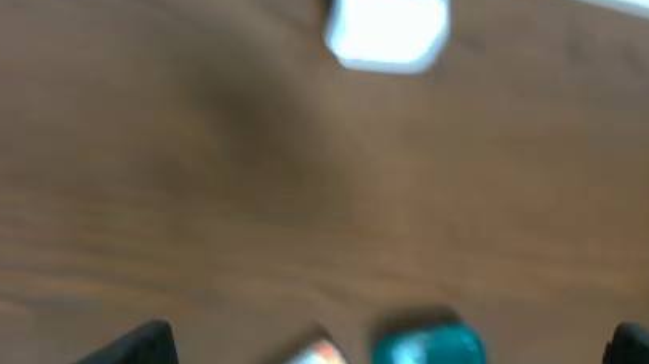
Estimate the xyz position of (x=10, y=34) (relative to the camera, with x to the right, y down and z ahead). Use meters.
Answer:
(-0.196, -0.093, 0.347)

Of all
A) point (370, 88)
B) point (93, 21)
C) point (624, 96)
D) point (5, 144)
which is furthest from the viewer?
point (624, 96)

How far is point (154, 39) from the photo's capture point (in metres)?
0.373

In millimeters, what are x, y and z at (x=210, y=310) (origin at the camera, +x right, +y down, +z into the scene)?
(-67, 77, 324)

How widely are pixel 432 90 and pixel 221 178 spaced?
0.192 metres

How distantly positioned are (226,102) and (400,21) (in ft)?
0.449

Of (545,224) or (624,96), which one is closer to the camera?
(545,224)

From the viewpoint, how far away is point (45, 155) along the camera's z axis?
1.075 ft

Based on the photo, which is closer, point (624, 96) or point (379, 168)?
point (379, 168)

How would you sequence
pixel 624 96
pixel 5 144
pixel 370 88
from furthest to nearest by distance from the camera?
pixel 624 96
pixel 370 88
pixel 5 144

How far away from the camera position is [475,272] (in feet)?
1.263

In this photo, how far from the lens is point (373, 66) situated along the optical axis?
40.9 centimetres

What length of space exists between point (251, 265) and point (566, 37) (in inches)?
15.73

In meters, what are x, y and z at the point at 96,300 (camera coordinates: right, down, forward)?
(-0.126, 0.067, 0.308)

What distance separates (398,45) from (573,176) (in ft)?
0.675

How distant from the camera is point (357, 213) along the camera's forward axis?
14.66 inches

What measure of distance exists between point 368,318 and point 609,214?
25.8 cm

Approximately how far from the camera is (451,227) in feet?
1.286

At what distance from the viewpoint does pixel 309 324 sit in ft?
1.107

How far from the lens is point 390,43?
38.3 centimetres

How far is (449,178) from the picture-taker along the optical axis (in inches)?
16.03

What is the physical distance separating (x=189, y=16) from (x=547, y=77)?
0.329 meters

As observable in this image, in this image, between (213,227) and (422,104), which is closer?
(213,227)
